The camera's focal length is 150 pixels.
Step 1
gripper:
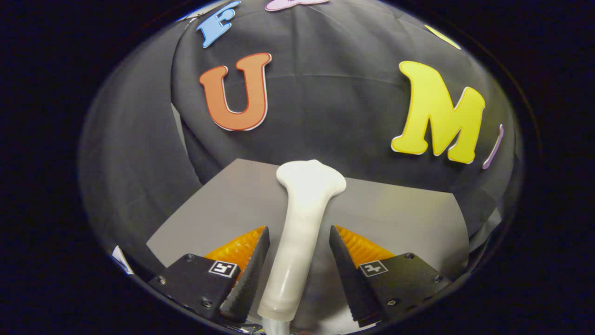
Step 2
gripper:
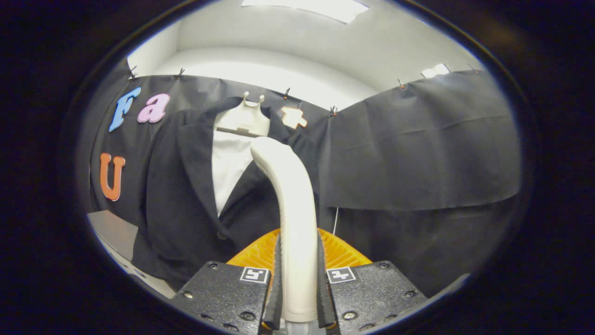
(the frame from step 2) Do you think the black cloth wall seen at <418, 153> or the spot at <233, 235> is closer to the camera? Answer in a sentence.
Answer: Of the black cloth wall seen at <418, 153> and the spot at <233, 235>, the shallower in depth is the spot at <233, 235>.
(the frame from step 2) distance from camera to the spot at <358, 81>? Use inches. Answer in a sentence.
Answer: The spot at <358, 81> has a depth from the camera of 62.7 inches.
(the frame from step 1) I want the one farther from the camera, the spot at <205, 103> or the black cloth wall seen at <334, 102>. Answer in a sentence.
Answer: Of the spot at <205, 103> and the black cloth wall seen at <334, 102>, the one sitting further away is the spot at <205, 103>.
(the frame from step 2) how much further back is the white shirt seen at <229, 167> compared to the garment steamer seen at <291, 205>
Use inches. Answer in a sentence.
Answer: Taking the garment steamer seen at <291, 205> as the reference, the white shirt seen at <229, 167> is farther away by 6.0 inches.
